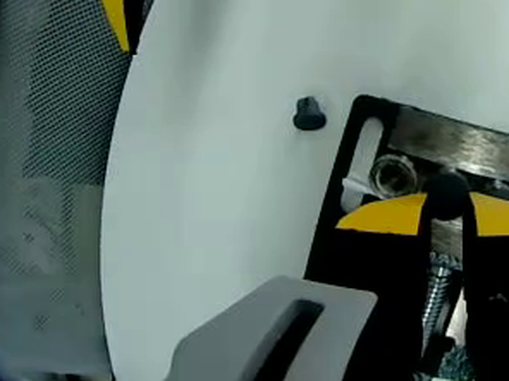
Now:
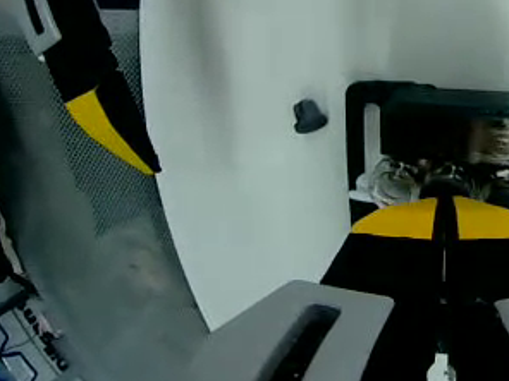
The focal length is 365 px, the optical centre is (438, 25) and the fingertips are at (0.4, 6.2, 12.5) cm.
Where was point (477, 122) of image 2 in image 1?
[477, 136]
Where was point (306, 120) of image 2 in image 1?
[306, 114]
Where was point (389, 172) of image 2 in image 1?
[390, 168]
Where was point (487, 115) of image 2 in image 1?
[489, 130]
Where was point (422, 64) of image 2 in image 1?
[425, 94]
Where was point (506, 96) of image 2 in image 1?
[500, 132]
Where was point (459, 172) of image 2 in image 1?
[461, 175]
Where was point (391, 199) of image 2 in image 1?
[385, 195]
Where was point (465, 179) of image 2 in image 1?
[466, 181]
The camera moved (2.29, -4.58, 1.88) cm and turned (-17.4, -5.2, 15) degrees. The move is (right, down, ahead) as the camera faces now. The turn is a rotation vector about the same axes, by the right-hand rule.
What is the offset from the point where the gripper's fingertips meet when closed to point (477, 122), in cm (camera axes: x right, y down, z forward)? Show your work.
In image 1: (477, 136)
Lens distortion: small
With the camera's turn undone = (477, 136) rotated by (17.4, 5.2, -15) degrees = (521, 6)
Shift in y = 6 - 122 = -116 px
Pixels from centre = 6 - 25 = -19 px
Depth = (focal length · move down - pixels from centre · move ahead) / shift = (365 · (-4.58) - (-19) · 1.88) / (-116) = (-1671.7 - (-35.72)) / (-116) = -1635.98 / (-116) = 14.1 cm
Right of the camera ≈ 1.5 cm
Down from the camera ≈ 3.9 cm
Offset = (right, down, depth) - fingertips = (1.5, 3.9, 14.1) - (0.4, 6.2, 12.5) = (1.1, -2.3, 1.6) cm
Would closing now pinch that exact spot? no
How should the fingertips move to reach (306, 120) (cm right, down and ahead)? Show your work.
In image 1: (306, 114)
Lens distortion: noticeable, but triangulation still works here
With the camera's turn undone = (306, 114) rotated by (17.4, 5.2, -15) degrees = (358, 27)
Shift in y = 27 - 120 = -93 px
Pixels from centre = 27 - 25 = 2 px
Depth = (focal length · move down - pixels from centre · move ahead) / shift = (365 · (-4.58) - 2 · 1.88) / (-93) = (-1671.7 - 3.76) / (-93) = -1675.46 / (-93) = 18.0 cm
Right of the camera ≈ -7.0 cm
Down from the camera ≈ 5.1 cm
Offset = (right, down, depth) - fingertips = (-7.0, 5.1, 18.0) - (0.4, 6.2, 12.5) = (-7.4, -1.1, 5.5) cm
Would closing now pinch that exact spot? no
